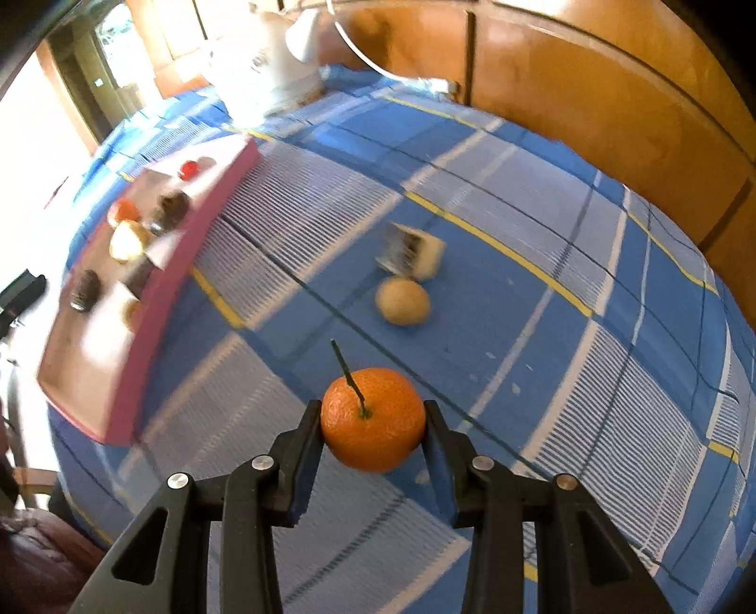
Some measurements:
Sweeping your gaze down the frame from its upper edge, which would you notice first, the orange mandarin at column 373, row 421 or the small yellowish fruit at column 403, row 301?
Answer: the small yellowish fruit
With y measured upward from the image's bottom edge, which of the orange mandarin at column 373, row 421 or the cut chunk comes first when sorting by y ascending?
Answer: the orange mandarin
If the camera faces along -z, as in OpenGL, which would have the smaller z coordinate, the cut chunk or the orange mandarin at column 373, row 421?
Answer: the cut chunk
Suppose you skip the cut chunk except when it is nearer the camera than the orange mandarin at column 373, row 421. Do you skip the cut chunk?
Answer: yes
